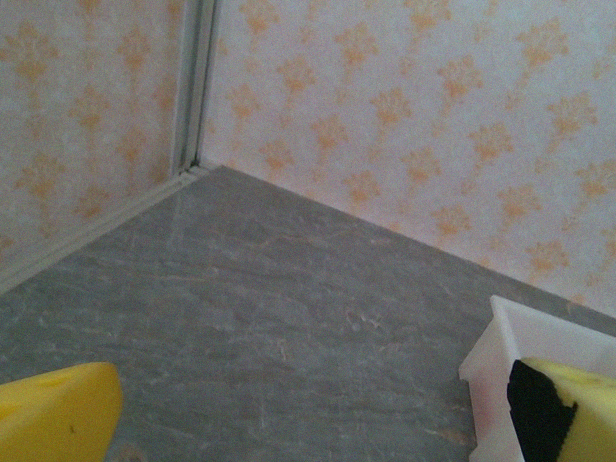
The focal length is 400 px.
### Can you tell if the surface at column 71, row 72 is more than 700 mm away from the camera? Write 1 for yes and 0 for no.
0

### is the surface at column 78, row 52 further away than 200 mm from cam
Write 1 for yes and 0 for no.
1

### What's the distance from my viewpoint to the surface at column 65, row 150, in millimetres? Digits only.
431

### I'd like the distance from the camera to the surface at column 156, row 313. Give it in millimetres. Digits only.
345

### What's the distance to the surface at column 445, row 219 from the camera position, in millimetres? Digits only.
588

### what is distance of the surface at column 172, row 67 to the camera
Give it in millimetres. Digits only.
556

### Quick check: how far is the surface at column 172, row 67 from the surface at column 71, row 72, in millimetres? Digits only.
176

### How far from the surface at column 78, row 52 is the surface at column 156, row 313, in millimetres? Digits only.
280

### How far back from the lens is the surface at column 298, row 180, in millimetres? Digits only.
635

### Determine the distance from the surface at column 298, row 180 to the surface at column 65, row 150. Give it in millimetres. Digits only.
324

